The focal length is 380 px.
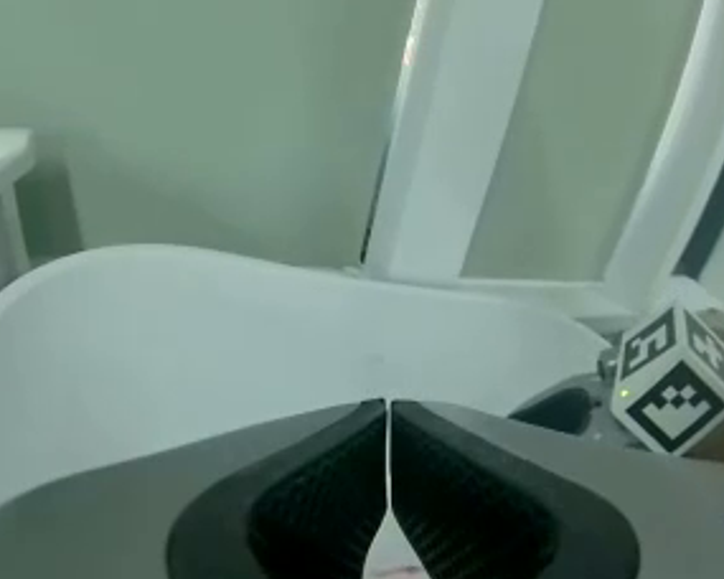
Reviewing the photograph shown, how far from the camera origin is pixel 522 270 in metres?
1.334

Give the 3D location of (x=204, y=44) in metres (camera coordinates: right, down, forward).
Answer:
(-0.371, -0.545, 0.735)

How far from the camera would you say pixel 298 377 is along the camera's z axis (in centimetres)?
101.5

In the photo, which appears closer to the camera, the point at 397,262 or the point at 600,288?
the point at 397,262

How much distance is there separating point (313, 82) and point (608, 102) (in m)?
0.949

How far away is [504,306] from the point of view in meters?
1.056

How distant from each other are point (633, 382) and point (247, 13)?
3.131 feet

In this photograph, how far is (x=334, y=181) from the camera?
3.300ft

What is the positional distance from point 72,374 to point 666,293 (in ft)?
7.177

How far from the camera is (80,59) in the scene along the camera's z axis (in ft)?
2.236

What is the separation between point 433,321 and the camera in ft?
3.379

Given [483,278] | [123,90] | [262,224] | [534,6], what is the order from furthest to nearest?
[483,278], [262,224], [123,90], [534,6]

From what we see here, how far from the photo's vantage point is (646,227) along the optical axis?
126.9cm

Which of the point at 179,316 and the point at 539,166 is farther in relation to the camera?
the point at 539,166

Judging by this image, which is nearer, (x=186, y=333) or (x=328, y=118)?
(x=186, y=333)

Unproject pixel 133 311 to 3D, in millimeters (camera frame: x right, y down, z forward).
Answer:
(-451, 53, 714)

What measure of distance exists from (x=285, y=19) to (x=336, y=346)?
81.3cm

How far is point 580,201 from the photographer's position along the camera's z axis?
47.92 inches

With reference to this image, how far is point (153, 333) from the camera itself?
2.477ft

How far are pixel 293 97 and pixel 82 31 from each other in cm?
52.9

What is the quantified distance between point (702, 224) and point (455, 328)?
183.9 centimetres

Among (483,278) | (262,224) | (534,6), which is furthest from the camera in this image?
(483,278)

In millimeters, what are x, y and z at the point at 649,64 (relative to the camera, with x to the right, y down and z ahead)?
(972, -729, 952)
